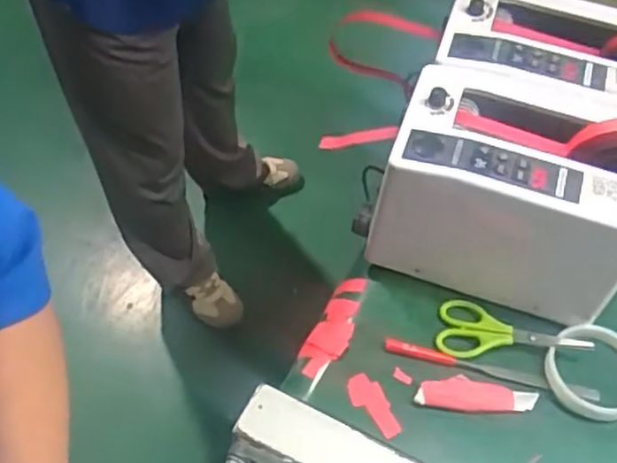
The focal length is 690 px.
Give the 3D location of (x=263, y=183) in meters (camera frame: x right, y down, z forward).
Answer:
(-0.106, -0.112, 1.631)

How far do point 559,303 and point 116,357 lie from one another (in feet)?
3.378

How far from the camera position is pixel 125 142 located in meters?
1.116

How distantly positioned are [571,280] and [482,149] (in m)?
0.136

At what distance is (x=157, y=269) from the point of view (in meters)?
1.395

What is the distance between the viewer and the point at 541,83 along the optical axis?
23.44 inches

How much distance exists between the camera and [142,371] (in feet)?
4.582

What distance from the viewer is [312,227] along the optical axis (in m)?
2.150

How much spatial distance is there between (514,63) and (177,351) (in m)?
1.006

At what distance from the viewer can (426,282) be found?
63.4cm

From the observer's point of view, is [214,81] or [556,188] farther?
[214,81]

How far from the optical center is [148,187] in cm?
122.3

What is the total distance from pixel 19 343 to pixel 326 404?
26.7 cm

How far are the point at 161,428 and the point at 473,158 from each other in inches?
39.48

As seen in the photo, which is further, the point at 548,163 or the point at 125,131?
the point at 125,131

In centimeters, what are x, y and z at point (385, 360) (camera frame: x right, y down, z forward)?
(6.5, 11.0, 58.5)

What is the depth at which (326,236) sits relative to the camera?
2141 millimetres

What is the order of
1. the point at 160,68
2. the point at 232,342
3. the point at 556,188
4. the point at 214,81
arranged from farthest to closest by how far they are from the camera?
the point at 232,342 > the point at 214,81 > the point at 160,68 > the point at 556,188

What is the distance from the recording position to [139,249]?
1.367 m

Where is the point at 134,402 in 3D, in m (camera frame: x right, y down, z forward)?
(-0.340, 0.334, 1.365)

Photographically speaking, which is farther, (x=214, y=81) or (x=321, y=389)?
(x=214, y=81)

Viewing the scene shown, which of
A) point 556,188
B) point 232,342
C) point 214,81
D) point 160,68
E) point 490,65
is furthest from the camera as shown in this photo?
point 232,342

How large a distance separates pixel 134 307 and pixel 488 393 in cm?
102.6
